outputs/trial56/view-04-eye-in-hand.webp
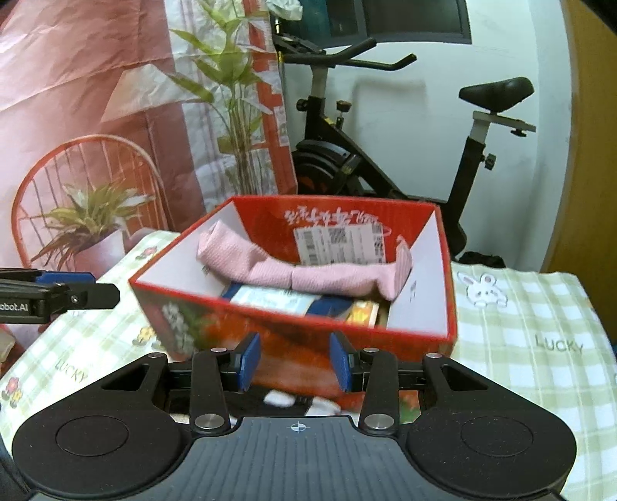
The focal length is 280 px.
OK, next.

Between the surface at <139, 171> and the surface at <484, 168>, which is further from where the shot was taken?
The surface at <484, 168>.
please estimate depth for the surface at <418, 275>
Approximately 11.5 inches.
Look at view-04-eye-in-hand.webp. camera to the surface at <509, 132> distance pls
Approximately 30.2 inches.
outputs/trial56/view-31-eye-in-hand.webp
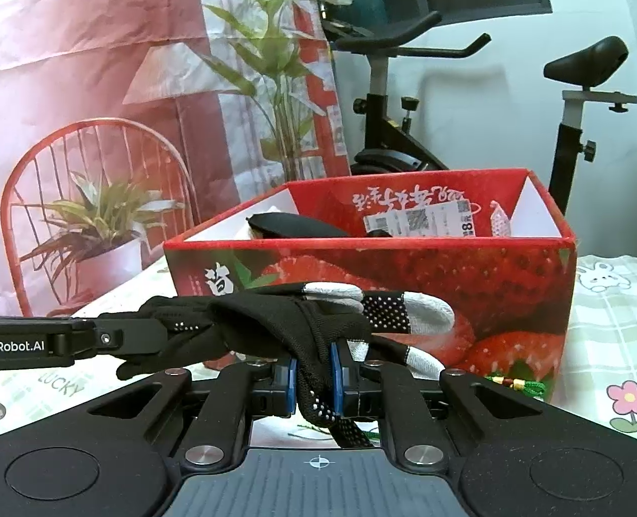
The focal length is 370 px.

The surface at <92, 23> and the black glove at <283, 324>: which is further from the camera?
The surface at <92, 23>.
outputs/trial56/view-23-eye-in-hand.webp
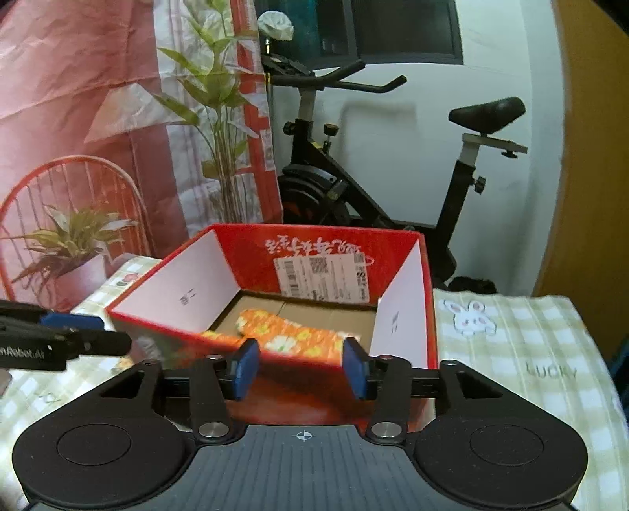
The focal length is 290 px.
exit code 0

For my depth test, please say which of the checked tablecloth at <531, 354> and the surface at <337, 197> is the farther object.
The surface at <337, 197>.
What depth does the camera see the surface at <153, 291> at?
Approximately 12.5 inches.
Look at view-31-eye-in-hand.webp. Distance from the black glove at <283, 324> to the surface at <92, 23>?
Approximately 29.2 inches.
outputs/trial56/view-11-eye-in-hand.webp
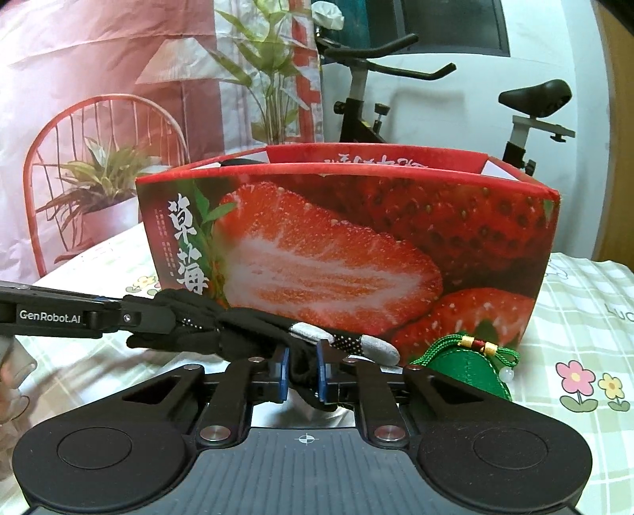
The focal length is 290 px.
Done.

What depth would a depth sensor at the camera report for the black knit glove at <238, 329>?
Approximately 6.7 inches.
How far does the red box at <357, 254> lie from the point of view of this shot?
Approximately 6.4 inches.
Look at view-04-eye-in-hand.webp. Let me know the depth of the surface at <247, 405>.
Approximately 9.4 inches.
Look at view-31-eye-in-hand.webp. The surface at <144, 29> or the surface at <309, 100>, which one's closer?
The surface at <144, 29>.
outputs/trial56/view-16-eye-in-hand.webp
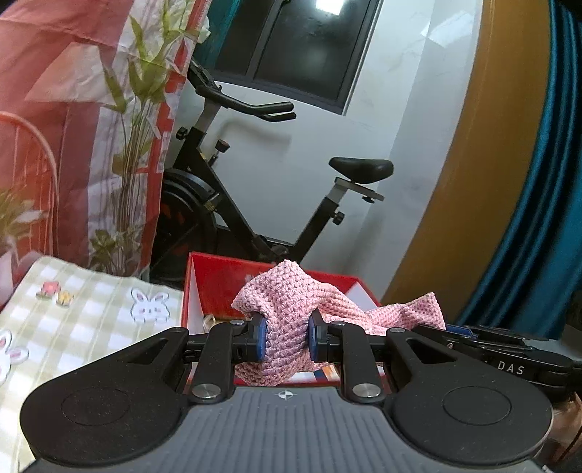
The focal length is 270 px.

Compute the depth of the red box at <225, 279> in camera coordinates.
Approximately 16.6 inches.
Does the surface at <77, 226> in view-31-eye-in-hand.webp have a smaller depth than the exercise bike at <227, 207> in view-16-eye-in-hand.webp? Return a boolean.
True
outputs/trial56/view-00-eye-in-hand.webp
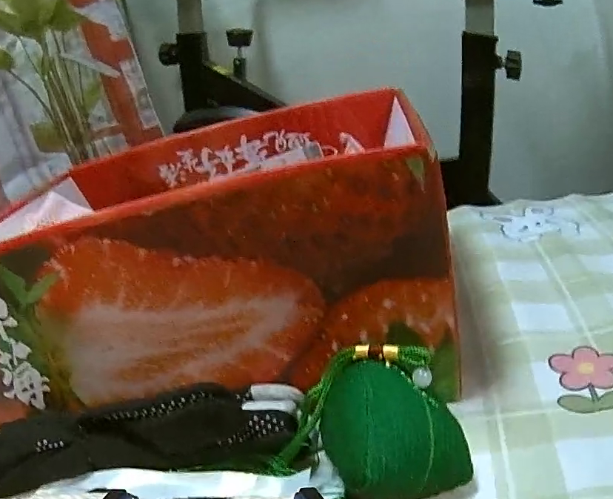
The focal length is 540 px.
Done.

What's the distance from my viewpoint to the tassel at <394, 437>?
Approximately 7.6 inches.
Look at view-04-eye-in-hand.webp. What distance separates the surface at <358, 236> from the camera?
Approximately 15.4 inches.
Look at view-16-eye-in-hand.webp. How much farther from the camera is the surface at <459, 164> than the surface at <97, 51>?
Approximately 11.5 inches.
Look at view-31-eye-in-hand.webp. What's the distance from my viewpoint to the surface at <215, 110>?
Approximately 30.0 inches.
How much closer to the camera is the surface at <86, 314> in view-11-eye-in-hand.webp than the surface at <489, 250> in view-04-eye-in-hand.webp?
37.1 inches.
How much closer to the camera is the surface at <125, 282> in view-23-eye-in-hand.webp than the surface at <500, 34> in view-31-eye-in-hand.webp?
15.4 inches.
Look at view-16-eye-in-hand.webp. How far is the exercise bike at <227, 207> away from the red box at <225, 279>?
Approximately 26.9 inches.
